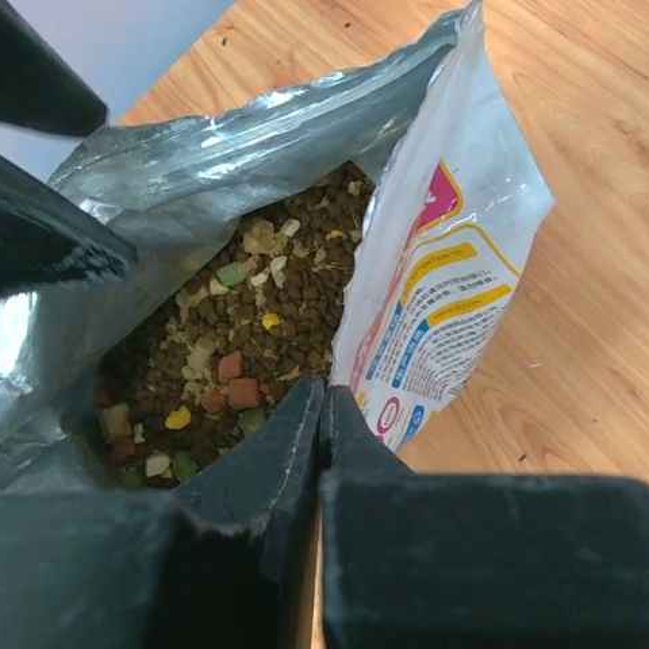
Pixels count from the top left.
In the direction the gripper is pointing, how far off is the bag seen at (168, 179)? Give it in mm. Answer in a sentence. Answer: It's 71 millimeters.
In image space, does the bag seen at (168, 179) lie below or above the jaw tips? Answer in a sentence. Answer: In the 2D image, the bag seen at (168, 179) is above the jaw tips.
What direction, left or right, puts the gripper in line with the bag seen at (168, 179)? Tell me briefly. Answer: Left, judging by the image.
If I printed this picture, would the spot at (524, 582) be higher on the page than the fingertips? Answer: No.
